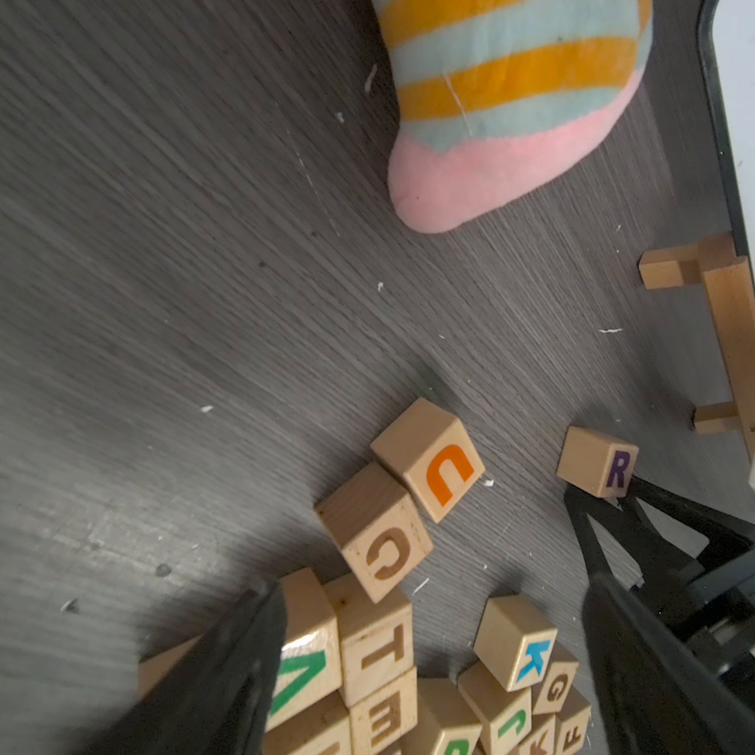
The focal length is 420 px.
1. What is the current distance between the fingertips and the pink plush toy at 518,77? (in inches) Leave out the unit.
4.7
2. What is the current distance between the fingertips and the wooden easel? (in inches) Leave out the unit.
8.5
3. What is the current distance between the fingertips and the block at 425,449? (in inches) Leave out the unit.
2.5
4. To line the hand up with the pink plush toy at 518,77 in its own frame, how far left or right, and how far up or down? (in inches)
0.9 right; 3.9 up
